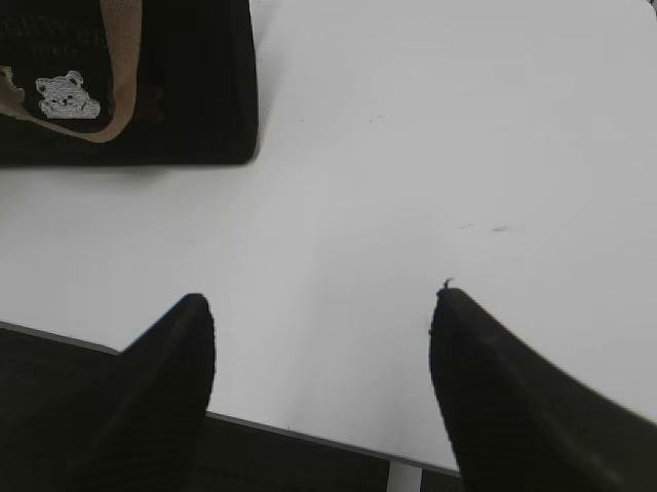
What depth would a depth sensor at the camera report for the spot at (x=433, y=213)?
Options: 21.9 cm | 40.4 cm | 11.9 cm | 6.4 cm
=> 40.4 cm
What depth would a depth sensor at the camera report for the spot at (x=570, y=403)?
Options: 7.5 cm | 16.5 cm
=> 7.5 cm
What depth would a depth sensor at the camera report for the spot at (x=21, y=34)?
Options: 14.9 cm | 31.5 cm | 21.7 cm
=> 31.5 cm
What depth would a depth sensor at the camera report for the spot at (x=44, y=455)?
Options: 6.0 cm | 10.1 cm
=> 6.0 cm
